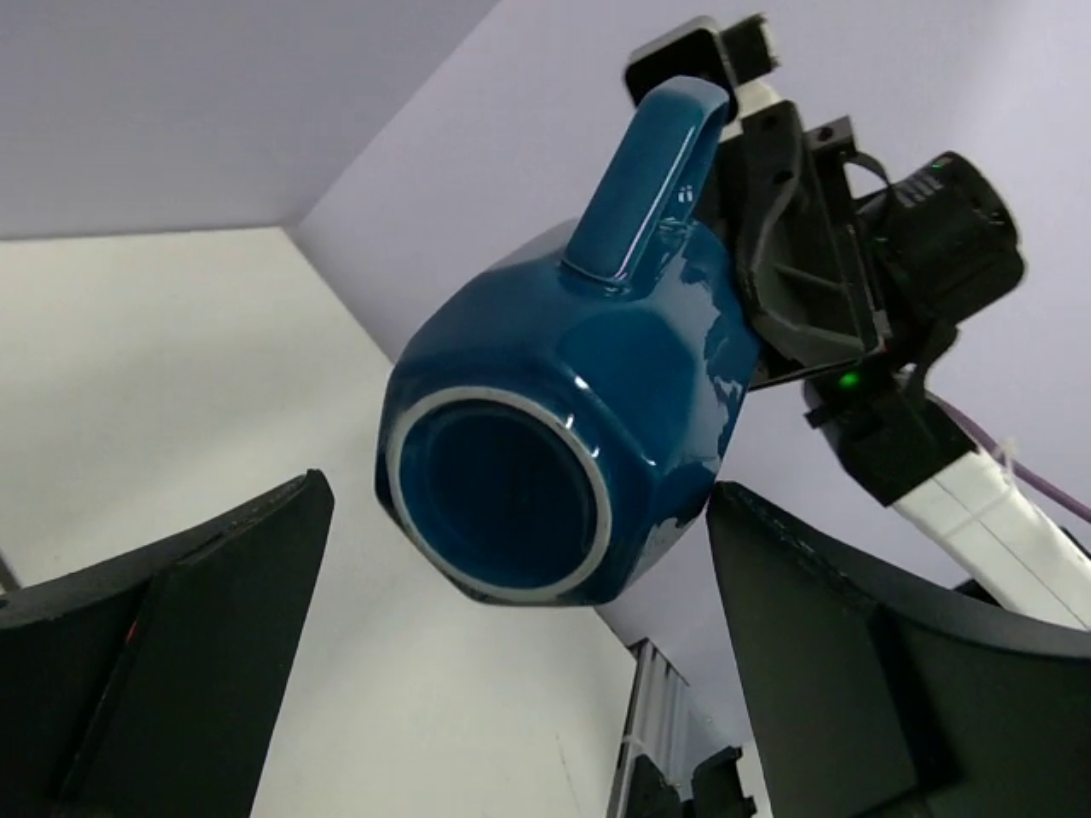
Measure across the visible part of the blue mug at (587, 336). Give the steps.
True size ≈ 6.0 cm
Edge pixels: (506, 257), (719, 464)
Size in the image = sqrt((719 - 506)^2 + (464 - 257)^2) = 297 px
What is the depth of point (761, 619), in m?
0.114
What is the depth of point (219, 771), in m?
0.101
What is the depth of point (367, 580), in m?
0.575
